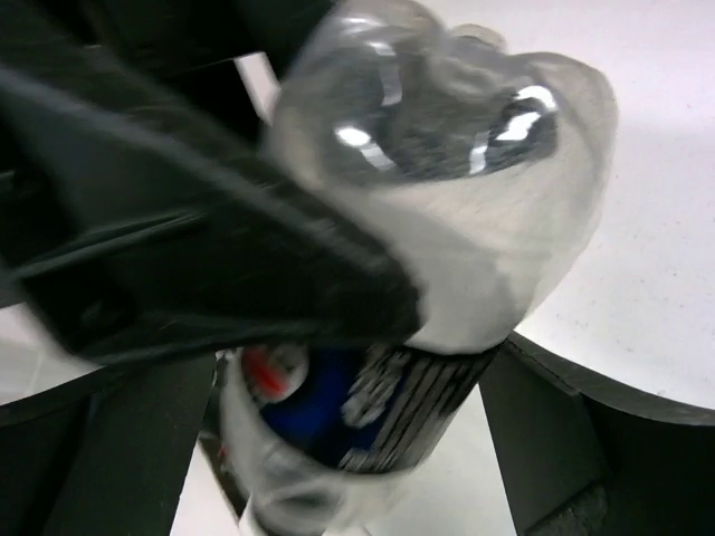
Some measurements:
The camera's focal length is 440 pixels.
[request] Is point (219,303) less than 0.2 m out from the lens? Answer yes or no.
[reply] yes
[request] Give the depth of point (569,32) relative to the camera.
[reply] 0.461 m
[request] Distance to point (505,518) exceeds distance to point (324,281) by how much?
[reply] 0.271 m
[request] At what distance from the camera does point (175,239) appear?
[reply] 0.068 m
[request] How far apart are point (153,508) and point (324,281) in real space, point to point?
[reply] 0.083 m
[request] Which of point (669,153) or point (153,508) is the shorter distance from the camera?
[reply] point (153,508)
